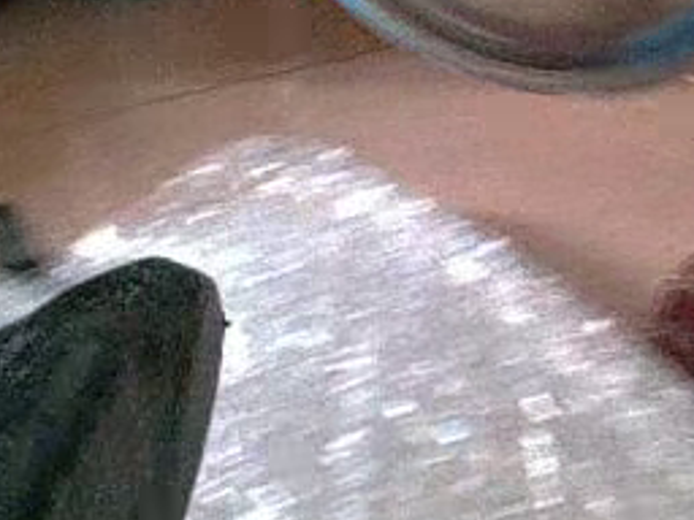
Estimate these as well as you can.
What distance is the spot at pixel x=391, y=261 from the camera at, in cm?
approx. 25 cm
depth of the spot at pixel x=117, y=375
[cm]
approx. 8 cm
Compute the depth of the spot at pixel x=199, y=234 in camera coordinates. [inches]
approx. 11 in
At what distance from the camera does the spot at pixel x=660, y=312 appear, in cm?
approx. 25 cm
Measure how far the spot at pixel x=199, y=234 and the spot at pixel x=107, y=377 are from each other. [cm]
approx. 20 cm
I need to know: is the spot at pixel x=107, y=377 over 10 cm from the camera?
no
